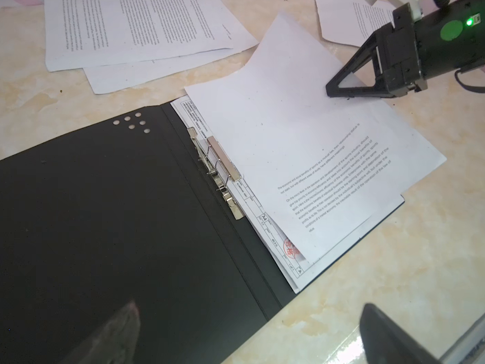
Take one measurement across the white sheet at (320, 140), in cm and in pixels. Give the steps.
Physical span: about 31.4 cm
Edge pixels: (253, 56), (378, 212)
Span in pixels = sqrt((378 - 253)^2 + (212 - 56)^2) = 200 px
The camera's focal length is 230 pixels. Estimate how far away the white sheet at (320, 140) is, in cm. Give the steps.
Depth = focal length * physical span / span in pixels = 230 * 31.4 / 200 = 36.1 cm
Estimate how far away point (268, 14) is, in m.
0.495
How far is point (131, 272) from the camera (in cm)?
23.9
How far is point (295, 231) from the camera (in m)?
0.285
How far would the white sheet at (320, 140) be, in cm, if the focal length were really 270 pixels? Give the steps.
Depth = focal length * physical span / span in pixels = 270 * 31.4 / 200 = 42.4 cm
